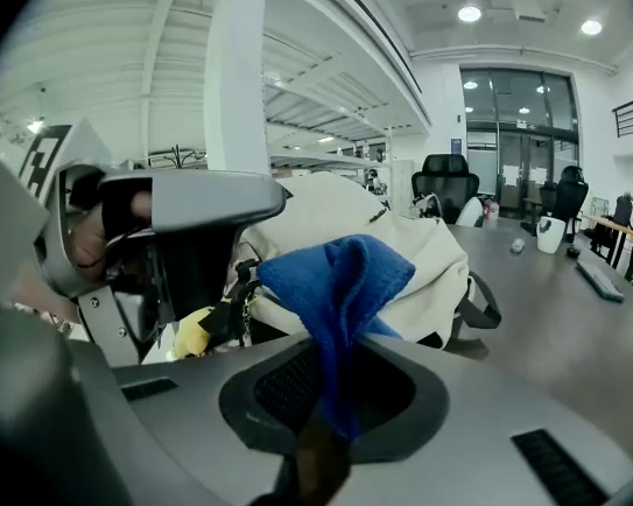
Comparing the backpack at (427, 254) and the point at (237, 220), the smaller distance from the camera belongs to the point at (237, 220).
In camera coordinates, the point at (347, 212) has a depth of 0.280 metres.
The distance from the camera to the point at (360, 96) is 2.498 metres.
Between the point at (365, 310) and the point at (335, 204), the object deeper in the scene is the point at (335, 204).
Taking depth into account, the backpack at (427, 254) and the point at (237, 220) are 0.191 metres apart.
